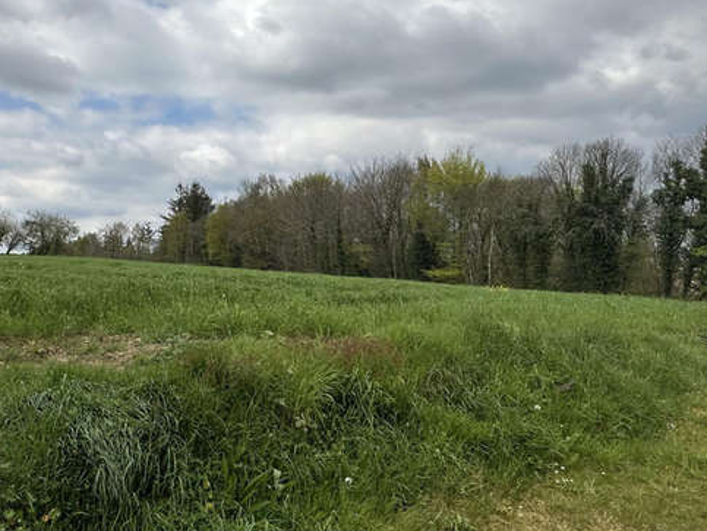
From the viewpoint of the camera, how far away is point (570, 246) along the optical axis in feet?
133

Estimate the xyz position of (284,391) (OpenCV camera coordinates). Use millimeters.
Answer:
(-665, 1084, 5452)

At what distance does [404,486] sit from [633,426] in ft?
10.3

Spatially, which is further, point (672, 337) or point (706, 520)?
point (672, 337)

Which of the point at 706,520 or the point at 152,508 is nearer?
the point at 152,508

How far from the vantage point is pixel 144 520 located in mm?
3944

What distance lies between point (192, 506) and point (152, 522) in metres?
0.36

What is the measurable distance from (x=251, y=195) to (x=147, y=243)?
1863 cm

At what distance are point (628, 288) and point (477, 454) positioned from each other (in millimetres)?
37691

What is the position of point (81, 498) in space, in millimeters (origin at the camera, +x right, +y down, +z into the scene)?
(-1830, 1516, 3944)

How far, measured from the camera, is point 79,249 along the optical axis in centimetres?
6682

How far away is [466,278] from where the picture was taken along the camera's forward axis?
4570 cm

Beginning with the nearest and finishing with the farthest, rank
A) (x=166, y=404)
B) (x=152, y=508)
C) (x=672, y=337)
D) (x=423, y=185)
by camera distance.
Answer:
(x=152, y=508) → (x=166, y=404) → (x=672, y=337) → (x=423, y=185)

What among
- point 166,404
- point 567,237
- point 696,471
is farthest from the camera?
point 567,237

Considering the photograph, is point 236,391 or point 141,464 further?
point 236,391

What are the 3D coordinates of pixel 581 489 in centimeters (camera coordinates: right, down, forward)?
(179, 178, 545)

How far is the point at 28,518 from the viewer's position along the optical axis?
12.1 ft

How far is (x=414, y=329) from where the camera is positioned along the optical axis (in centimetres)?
790

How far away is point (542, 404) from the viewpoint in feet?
22.8

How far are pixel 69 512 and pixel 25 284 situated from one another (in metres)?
8.81

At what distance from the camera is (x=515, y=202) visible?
139 feet

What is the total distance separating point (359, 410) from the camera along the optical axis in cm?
583

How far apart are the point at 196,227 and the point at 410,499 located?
6236 cm
